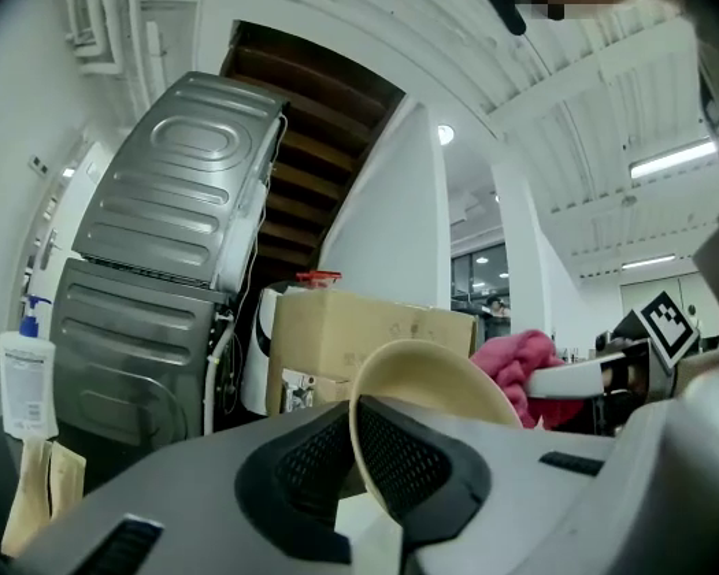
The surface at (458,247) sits 4.7 m from the camera.
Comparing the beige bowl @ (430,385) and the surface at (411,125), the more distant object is the surface at (411,125).
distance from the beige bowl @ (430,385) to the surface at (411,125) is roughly 1.8 m
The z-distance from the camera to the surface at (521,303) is 1.2 m.
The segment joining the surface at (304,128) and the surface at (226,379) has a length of 1.7 m.
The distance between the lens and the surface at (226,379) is 0.7 m.
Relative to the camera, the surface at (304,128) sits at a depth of 1.3 m.
